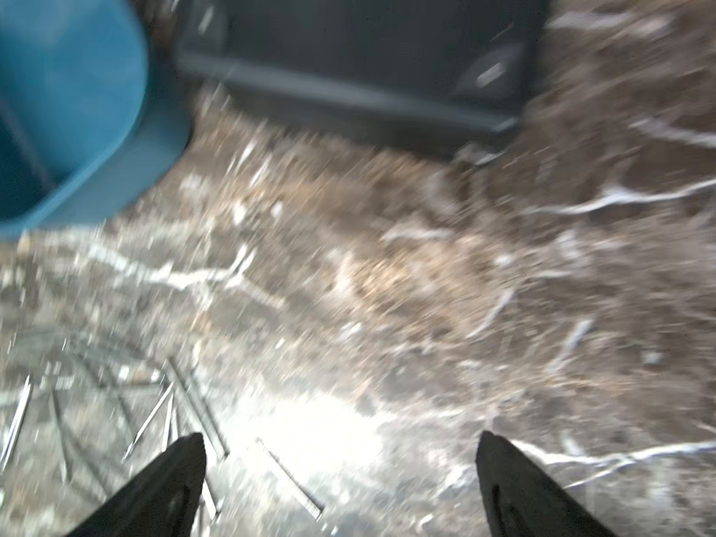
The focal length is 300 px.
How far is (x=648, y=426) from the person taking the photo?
0.214m

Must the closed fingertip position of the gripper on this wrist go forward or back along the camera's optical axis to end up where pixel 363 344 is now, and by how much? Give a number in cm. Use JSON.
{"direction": "forward", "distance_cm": 13.1}

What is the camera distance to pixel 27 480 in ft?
0.795

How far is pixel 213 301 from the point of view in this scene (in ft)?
0.761

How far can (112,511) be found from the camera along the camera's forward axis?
6.0cm

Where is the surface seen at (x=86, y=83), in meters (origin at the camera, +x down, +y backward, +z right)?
(-0.142, -0.234, -0.224)

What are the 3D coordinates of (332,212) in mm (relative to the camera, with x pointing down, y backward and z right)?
(-39, -226, -20)

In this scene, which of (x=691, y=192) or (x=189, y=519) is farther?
(x=691, y=192)

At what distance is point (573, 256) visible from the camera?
8.52 inches

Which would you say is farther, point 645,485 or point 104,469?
point 104,469

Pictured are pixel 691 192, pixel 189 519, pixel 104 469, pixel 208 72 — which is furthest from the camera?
pixel 104 469

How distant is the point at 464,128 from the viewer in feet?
0.538

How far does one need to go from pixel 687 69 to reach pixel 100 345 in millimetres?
466

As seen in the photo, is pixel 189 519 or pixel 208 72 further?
pixel 208 72

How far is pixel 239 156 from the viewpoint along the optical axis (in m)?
0.230

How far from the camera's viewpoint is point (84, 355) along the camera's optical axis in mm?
239

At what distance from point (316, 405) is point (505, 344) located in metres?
0.144

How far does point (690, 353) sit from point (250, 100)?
0.325 meters

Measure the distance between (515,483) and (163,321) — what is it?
0.254 metres

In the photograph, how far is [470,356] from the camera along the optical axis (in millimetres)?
221

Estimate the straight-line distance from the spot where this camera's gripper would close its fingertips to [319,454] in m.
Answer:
0.158

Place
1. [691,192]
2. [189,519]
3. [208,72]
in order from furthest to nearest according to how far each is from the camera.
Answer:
[691,192]
[208,72]
[189,519]

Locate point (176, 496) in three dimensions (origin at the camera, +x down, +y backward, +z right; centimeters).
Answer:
(5.7, -7.5, -4.8)

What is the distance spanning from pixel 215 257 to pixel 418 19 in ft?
0.644

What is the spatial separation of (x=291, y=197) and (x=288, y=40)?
92 millimetres

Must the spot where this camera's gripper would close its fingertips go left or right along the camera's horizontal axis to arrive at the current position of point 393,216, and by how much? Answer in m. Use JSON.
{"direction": "right", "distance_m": 0.031}

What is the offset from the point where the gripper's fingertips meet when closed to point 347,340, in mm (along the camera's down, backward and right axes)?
(-2, -132, -2)
